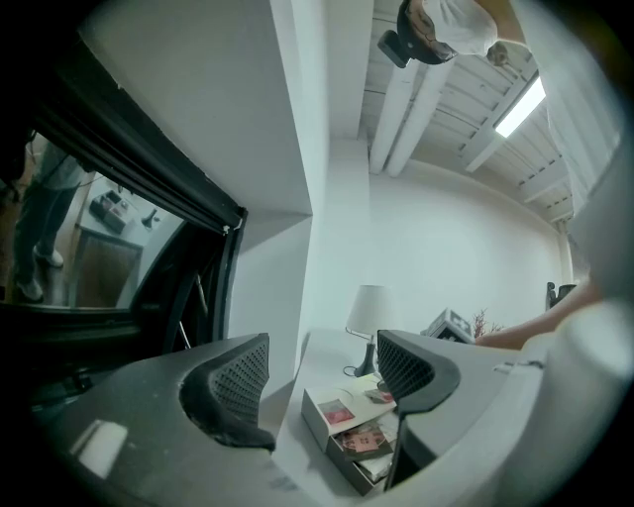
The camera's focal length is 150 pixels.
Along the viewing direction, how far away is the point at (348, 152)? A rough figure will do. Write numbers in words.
One hundred thirty-one centimetres.
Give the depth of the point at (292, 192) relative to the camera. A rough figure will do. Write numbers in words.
Forty-two centimetres.
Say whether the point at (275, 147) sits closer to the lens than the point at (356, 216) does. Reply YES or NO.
YES.
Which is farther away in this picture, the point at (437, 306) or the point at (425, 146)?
The point at (425, 146).
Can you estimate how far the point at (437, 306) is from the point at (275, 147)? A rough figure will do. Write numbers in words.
One hundred sixty-four centimetres.
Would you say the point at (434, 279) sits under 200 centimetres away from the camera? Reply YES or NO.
YES.
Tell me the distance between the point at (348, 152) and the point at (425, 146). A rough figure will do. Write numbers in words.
One hundred eight centimetres.
